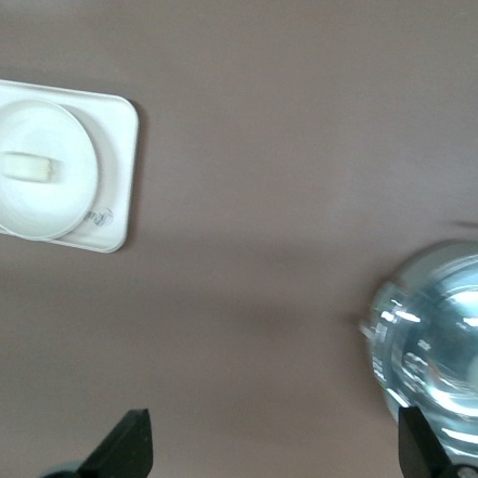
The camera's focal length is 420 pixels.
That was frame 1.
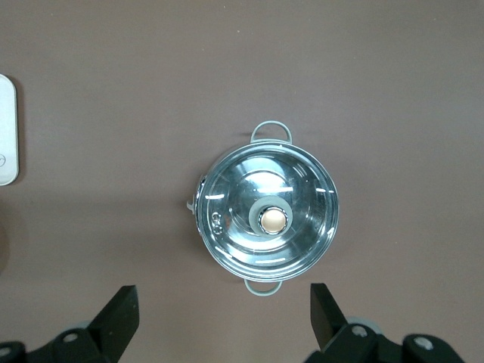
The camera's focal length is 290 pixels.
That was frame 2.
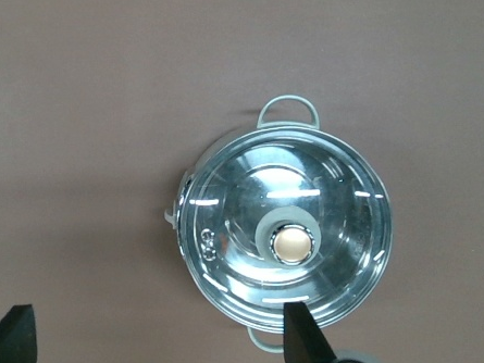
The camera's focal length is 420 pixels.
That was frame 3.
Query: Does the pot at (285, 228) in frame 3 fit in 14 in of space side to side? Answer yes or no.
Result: yes
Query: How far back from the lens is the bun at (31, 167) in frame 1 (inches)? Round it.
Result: The camera is 24 in from the bun at (31, 167) in frame 1.
